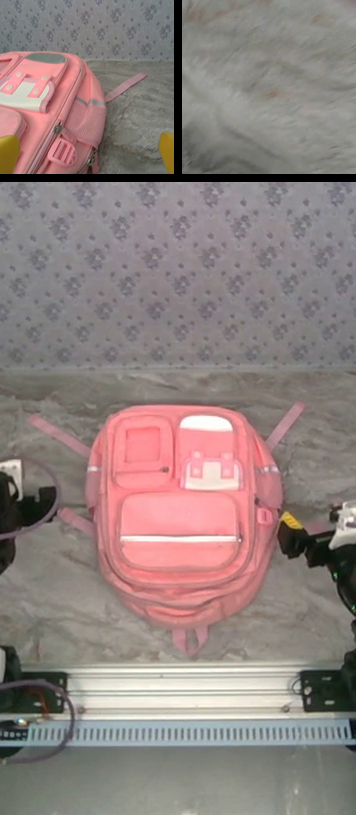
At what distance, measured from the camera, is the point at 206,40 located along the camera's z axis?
20.1cm

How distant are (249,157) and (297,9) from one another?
10.3 cm

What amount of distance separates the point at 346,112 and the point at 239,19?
85 millimetres

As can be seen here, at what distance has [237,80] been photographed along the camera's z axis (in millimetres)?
188

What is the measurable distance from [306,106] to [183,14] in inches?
3.77

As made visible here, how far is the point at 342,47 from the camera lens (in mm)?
207

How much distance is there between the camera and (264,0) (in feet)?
0.727

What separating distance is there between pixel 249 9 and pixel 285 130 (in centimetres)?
8.4

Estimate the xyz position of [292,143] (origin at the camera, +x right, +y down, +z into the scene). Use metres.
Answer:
(0.012, 0.028, 0.172)

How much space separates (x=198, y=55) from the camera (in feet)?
0.639

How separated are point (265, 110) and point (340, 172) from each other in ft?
0.159

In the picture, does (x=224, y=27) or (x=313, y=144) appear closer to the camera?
(x=313, y=144)

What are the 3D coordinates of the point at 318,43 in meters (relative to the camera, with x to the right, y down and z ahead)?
(0.028, -0.025, 0.207)

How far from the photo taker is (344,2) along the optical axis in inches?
8.90

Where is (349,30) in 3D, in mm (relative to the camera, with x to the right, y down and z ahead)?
(48, -33, 214)

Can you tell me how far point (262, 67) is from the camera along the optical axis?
194mm

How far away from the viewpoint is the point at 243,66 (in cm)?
19.4

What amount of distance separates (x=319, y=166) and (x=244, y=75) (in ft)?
0.208

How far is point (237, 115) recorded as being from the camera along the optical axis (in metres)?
0.177

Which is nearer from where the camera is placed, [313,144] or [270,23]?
[313,144]
